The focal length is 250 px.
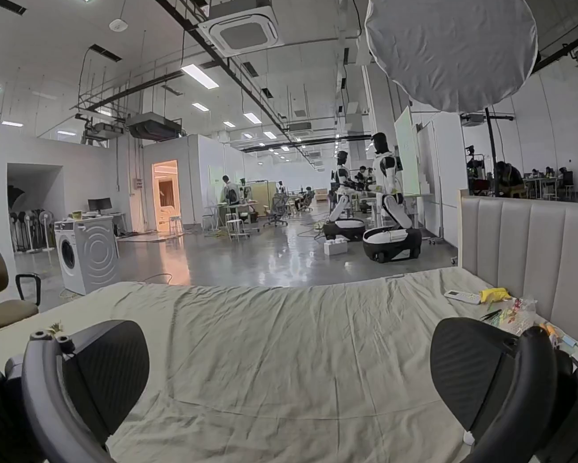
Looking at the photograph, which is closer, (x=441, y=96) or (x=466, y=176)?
(x=441, y=96)

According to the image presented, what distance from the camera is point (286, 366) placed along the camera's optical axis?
61.5cm

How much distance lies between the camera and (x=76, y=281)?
2152 millimetres

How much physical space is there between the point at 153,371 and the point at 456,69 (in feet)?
5.359

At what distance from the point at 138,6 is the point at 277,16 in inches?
127.25

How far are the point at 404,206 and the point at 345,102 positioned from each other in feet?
18.040

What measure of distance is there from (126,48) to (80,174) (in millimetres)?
3784

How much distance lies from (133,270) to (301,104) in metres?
7.067

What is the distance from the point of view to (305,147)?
7.526 m

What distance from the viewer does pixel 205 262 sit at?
3.956 m

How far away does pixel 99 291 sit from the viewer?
3.820 ft

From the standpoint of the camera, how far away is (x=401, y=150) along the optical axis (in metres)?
4.017

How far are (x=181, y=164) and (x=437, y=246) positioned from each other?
23.295ft

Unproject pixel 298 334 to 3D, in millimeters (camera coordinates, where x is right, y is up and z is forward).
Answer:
(29, -332, 776)

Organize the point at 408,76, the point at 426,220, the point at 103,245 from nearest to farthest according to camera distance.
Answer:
the point at 408,76, the point at 103,245, the point at 426,220

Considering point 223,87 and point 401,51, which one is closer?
point 401,51

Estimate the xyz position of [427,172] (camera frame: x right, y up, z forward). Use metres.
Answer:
(2.260, 0.911, 3.596)

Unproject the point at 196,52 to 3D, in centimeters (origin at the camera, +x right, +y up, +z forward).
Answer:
(-230.1, 427.4, 478.5)

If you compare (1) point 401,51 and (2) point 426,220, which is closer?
(1) point 401,51

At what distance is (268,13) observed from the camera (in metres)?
2.405

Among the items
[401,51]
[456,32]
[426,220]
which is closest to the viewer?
[456,32]

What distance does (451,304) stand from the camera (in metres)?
0.760

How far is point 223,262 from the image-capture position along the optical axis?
384.7cm
